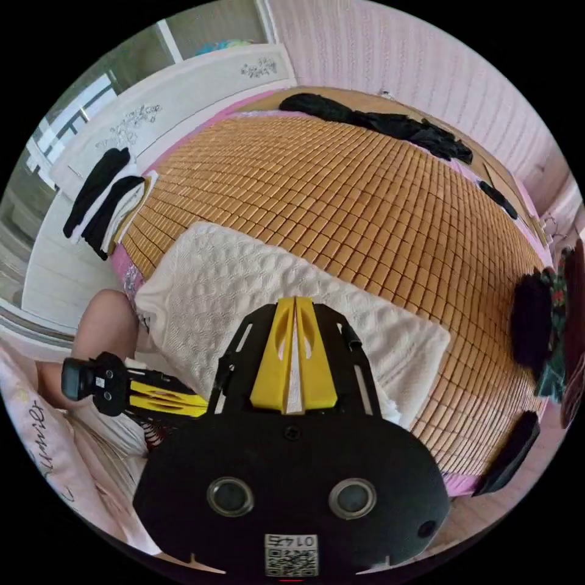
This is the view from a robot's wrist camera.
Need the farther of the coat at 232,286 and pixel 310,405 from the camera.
coat at 232,286
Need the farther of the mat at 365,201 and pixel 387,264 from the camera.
mat at 365,201
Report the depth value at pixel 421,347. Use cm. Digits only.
18.5
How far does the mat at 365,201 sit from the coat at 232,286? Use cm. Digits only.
35.2
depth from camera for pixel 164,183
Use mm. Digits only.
509
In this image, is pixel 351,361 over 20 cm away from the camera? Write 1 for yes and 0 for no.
0
